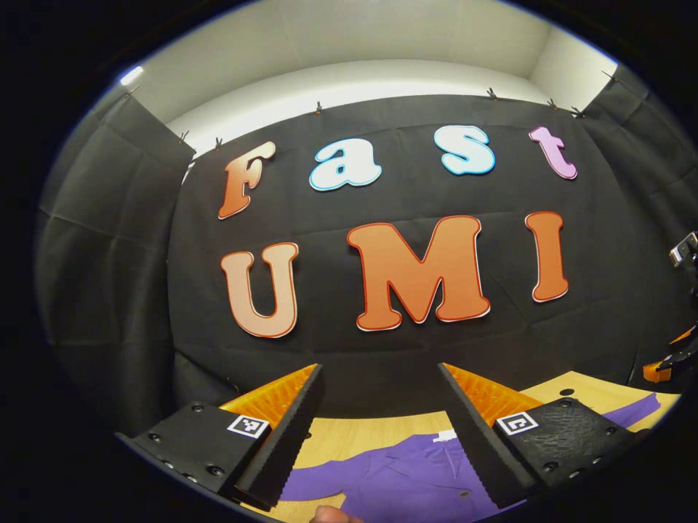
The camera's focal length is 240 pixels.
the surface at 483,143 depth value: 63.1 centimeters
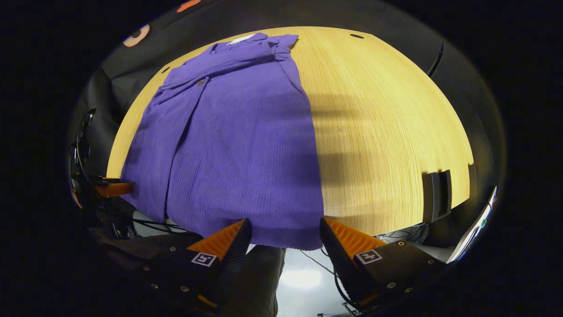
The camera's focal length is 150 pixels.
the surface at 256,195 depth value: 14.5 centimeters
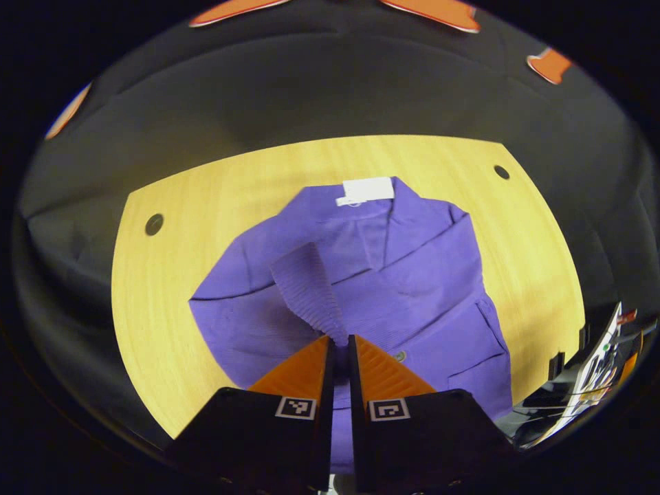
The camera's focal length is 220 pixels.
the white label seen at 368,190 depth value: 39.4 centimeters
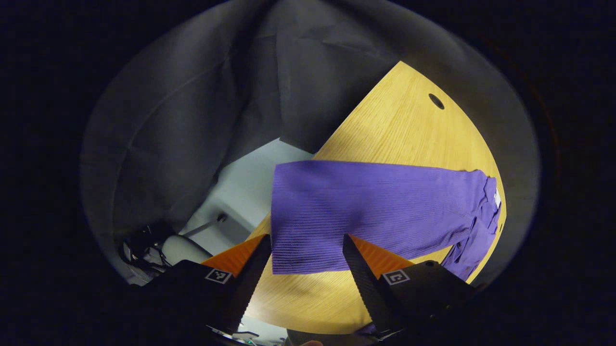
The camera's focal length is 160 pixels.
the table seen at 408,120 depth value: 21.7 centimeters
